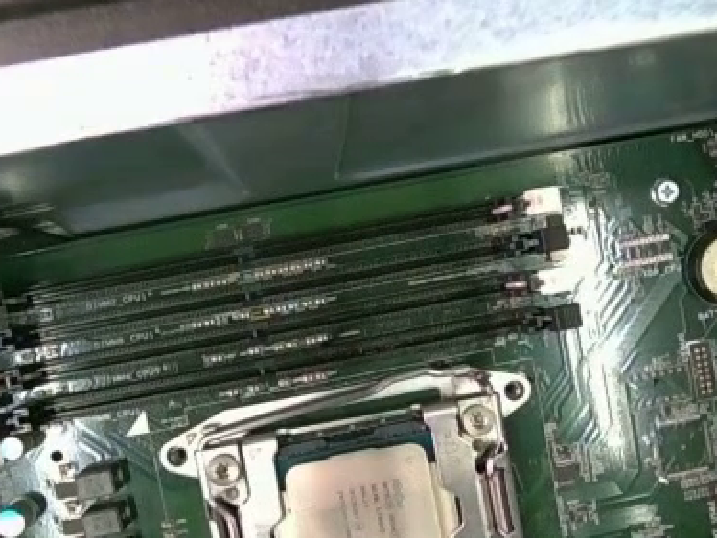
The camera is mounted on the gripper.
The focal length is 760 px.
**Question:** camera to the green board at (689, 410) distance pls
Round it. Tell me briefly.
**Answer:** Around 22 cm.

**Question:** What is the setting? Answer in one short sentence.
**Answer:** It is the inside of a computer case with a motherboard in it.

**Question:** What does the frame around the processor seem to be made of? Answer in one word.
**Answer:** Metal

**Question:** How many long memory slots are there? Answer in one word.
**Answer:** Four

